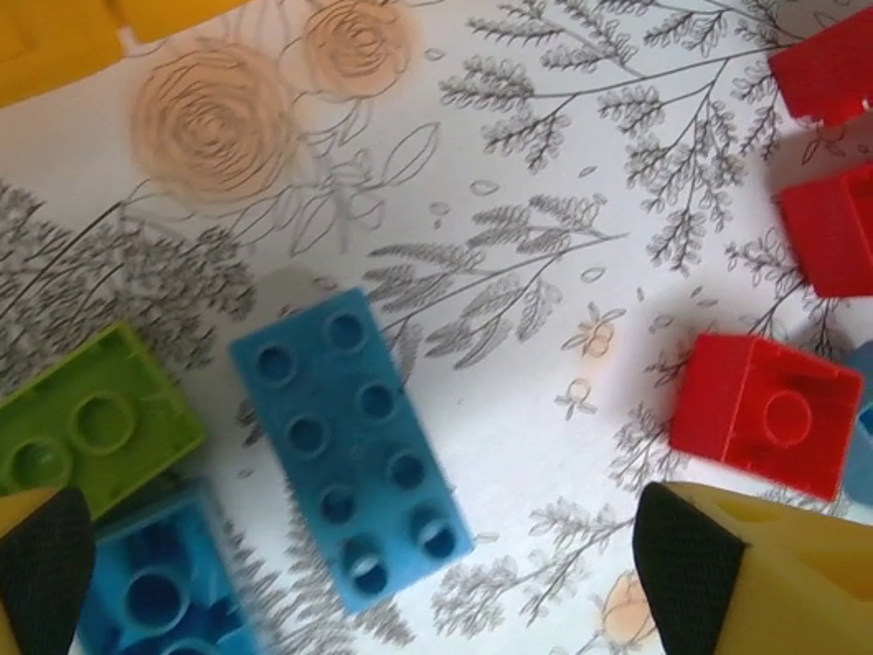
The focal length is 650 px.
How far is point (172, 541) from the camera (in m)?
0.133
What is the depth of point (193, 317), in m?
0.153
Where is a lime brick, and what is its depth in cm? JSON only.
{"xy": [32, 441], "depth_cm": 13.3}
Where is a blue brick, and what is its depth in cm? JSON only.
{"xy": [349, 444], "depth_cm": 13.6}
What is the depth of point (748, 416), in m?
0.152
